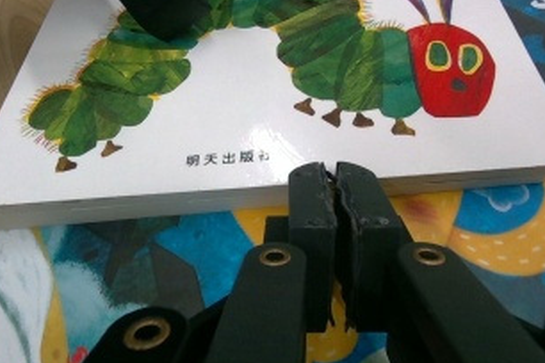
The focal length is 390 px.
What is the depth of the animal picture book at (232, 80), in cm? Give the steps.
Physical span ≈ 16.1 cm
Edges: (5, 101), (527, 55)
Span in the image = √((527 - 5)² + (101 - 55)²) = 524 px
Depth = focal length · physical span / span in the image = 390 · 16.1 / 524 = 12.0 cm
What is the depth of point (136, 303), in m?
0.107
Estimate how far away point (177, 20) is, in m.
0.127
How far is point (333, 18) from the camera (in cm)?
13.8
